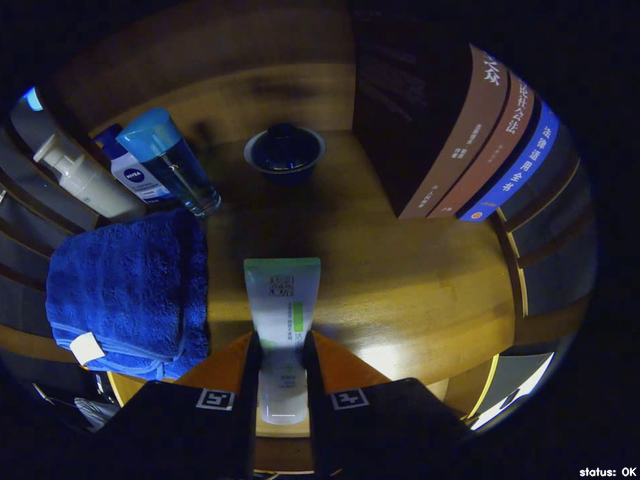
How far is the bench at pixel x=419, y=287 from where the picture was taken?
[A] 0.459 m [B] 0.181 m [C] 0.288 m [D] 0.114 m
[B] 0.181 m
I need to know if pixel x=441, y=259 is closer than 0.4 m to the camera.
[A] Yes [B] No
[A] Yes
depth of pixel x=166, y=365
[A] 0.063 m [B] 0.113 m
[B] 0.113 m
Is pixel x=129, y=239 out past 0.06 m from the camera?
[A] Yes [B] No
[A] Yes
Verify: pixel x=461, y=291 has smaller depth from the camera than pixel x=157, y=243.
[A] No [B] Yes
[A] No
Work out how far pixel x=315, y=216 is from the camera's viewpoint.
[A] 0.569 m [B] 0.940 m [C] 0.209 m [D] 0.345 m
[C] 0.209 m
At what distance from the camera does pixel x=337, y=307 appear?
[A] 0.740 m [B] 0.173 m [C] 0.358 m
[B] 0.173 m
